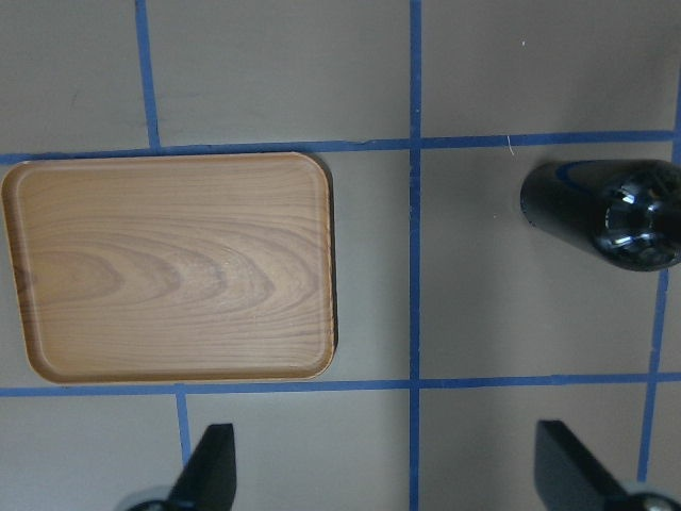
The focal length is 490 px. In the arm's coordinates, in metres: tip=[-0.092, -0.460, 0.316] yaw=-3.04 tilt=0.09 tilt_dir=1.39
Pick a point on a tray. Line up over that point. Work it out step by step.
Tray: at (175, 266)
Going straight down, the gripper lands at: (364, 253)
Error right in the image ≈ -0.186 m
Error up in the image ≈ -0.012 m
Image right, in the arm's axes = (cos(yaw), sin(yaw)) = (cos(-3.04), sin(-3.04)) = (-0.995, -0.101)
Image up, in the arm's axes = (-sin(yaw), cos(yaw)) = (0.101, -0.995)
Move = error right * image right + error up * image up = -0.186 * (-0.995, -0.101) + (-0.012) * (0.101, -0.995) = (0.184, 0.031) m
Goal = tip + move = (-0.092, -0.460) + (0.184, 0.031) = (0.092, -0.429) m
Length of the move = sqrt(0.184^2 + 0.031^2) = 0.187 m
Lined up to begin with (within 0.02 m)? 0.187 >= 0.02, so no
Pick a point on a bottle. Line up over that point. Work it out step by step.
Bottle: at (605, 213)
Going straight down, the gripper lands at: (364, 253)
Error right in the image ≈ 0.150 m
Error up in the image ≈ 0.054 m
Image right, in the arm's axes = (cos(yaw), sin(yaw)) = (cos(-3.04), sin(-3.04)) = (-0.995, -0.101)
Image up, in the arm's axes = (-sin(yaw), cos(yaw)) = (0.101, -0.995)
Move = error right * image right + error up * image up = 0.150 * (-0.995, -0.101) + 0.054 * (0.101, -0.995) = (-0.144, -0.069) m
Goal = tip + move = (-0.092, -0.460) + (-0.144, -0.069) = (-0.236, -0.529) m
Length of the move = sqrt((-0.144)^2 + (-0.069)^2) = 0.160 m
Lined up to begin with (within 0.02 m)? 0.160 >= 0.02, so no
